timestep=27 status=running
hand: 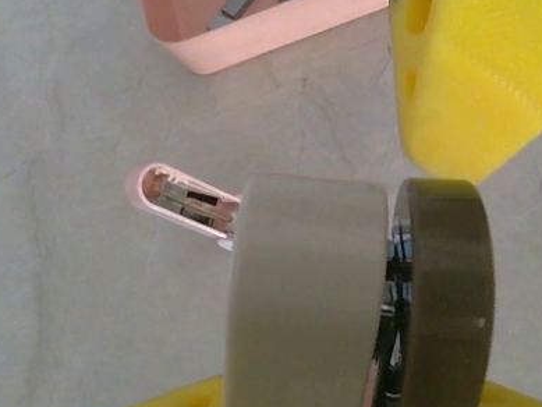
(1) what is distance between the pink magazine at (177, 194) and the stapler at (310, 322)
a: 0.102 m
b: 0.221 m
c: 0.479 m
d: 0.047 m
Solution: b
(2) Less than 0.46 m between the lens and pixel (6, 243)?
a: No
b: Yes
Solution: b
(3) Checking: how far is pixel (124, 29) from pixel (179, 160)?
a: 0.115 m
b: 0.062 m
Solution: a
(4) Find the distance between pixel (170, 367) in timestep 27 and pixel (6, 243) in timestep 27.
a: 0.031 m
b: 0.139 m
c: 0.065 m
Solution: b
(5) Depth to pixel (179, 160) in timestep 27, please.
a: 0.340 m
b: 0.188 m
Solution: a
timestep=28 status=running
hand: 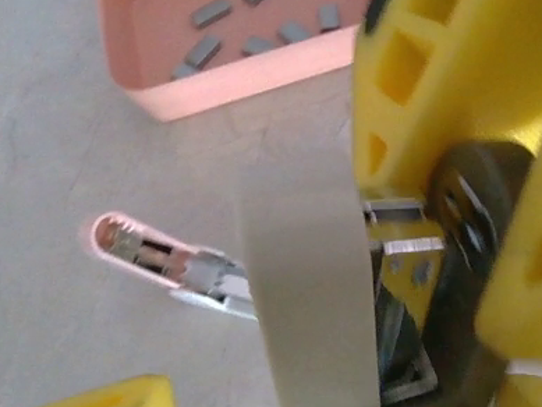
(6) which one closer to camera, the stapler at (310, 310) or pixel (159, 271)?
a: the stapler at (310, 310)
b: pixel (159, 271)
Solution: a
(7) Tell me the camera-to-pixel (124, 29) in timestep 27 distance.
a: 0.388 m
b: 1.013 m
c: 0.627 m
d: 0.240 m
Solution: a
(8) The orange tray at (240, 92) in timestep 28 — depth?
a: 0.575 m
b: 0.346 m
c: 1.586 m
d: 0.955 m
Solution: b
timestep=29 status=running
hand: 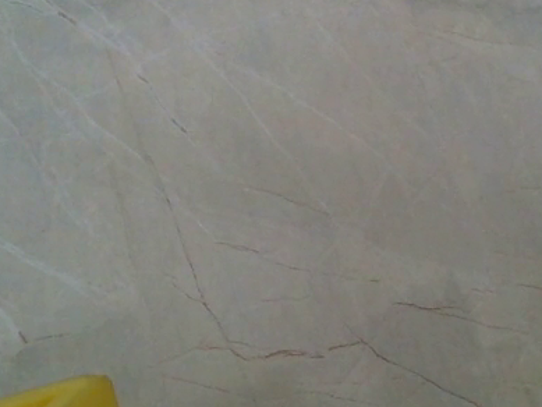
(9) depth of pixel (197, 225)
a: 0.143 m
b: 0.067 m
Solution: a
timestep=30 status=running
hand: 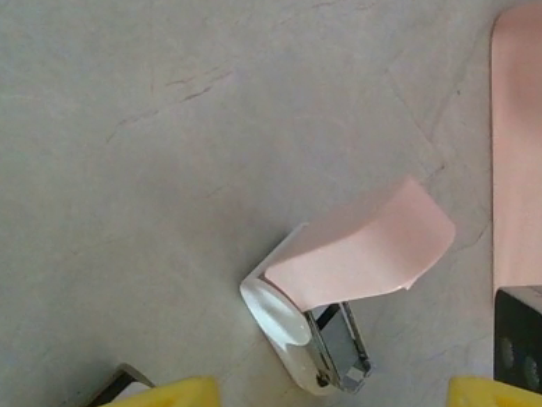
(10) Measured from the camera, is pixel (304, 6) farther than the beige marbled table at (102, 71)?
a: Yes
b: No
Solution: a
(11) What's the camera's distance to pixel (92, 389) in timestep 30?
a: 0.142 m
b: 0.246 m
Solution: a
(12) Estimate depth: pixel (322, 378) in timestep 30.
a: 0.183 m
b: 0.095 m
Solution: a
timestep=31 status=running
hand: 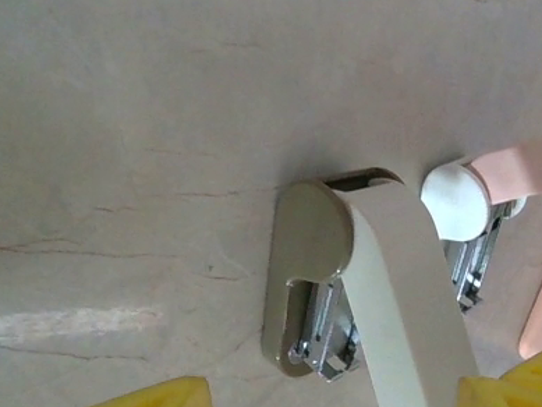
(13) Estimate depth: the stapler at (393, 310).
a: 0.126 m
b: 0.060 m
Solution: a
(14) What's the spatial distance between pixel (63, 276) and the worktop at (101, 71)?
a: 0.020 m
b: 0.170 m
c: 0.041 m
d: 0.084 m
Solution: c
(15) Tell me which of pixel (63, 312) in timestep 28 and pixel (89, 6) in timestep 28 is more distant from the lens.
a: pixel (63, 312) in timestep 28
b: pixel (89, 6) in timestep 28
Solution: b
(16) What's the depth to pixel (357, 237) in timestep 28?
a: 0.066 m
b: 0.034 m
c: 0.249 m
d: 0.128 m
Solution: a
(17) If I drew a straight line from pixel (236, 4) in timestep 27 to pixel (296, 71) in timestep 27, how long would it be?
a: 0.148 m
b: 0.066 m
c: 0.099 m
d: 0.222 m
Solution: b
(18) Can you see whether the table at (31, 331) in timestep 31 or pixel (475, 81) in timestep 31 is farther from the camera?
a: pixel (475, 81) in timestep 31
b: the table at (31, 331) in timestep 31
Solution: a
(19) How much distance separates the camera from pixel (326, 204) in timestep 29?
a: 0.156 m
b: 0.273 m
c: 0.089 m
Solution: a
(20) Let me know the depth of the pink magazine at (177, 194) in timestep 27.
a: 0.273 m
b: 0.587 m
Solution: a
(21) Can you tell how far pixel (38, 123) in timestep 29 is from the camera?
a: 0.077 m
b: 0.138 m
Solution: b
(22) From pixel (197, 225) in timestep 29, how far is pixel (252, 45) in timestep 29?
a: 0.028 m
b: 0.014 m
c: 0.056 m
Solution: c
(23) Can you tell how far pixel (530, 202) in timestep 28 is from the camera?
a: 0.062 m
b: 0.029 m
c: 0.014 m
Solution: a
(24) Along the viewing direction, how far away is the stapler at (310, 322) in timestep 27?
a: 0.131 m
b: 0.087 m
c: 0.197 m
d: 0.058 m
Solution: d
